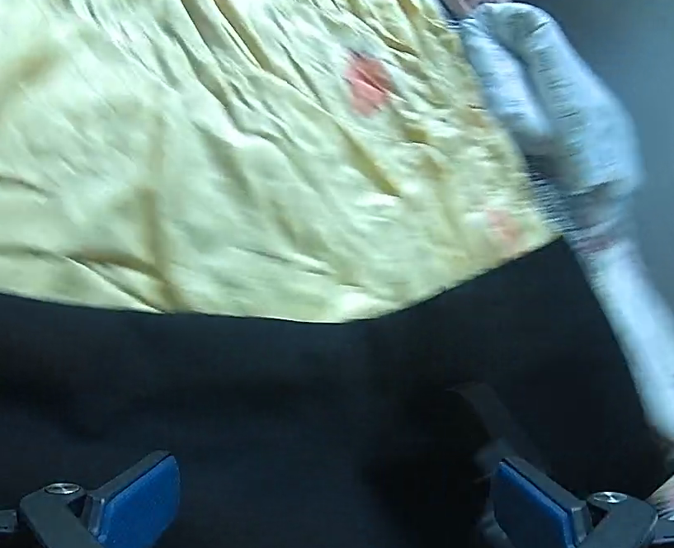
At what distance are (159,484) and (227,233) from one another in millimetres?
143

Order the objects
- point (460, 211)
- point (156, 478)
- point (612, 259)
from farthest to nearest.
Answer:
point (612, 259) → point (460, 211) → point (156, 478)

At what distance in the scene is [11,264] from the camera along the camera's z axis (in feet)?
0.55

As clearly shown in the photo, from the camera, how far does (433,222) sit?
1.342ft

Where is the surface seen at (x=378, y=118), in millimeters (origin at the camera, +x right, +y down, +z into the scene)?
(29, -111, 430)

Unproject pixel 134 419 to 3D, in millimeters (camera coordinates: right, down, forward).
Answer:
(-61, 43, 175)

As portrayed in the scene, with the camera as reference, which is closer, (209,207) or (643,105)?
(209,207)

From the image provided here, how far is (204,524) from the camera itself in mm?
168

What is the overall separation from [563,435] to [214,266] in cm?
14.6

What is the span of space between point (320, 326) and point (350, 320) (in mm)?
35

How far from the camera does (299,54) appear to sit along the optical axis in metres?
0.38

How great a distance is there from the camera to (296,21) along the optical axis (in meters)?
0.40

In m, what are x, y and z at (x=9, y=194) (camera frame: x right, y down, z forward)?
(-0.106, -0.027, 0.179)

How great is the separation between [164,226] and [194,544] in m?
0.12

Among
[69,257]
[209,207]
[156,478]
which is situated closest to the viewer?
[156,478]

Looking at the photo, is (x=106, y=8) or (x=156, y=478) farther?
(x=106, y=8)

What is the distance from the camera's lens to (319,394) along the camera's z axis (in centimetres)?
23.4

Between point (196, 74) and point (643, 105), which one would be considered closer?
point (196, 74)

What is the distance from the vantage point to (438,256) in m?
0.39

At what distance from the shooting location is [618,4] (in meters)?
1.71

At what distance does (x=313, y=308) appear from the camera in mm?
273

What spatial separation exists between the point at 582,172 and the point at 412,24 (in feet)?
1.31

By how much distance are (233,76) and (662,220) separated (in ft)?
5.43
